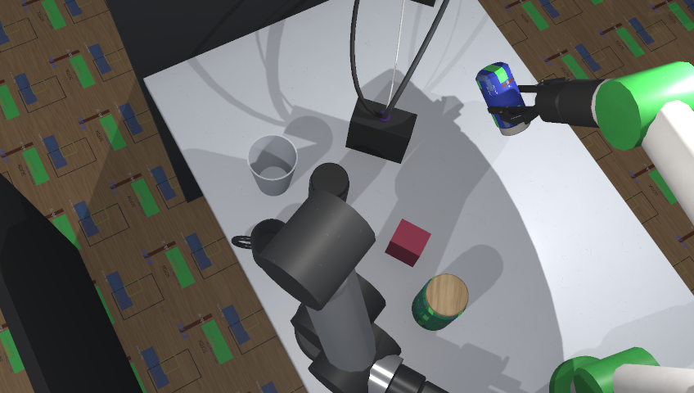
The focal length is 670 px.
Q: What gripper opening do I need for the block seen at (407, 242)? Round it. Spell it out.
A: Six centimetres
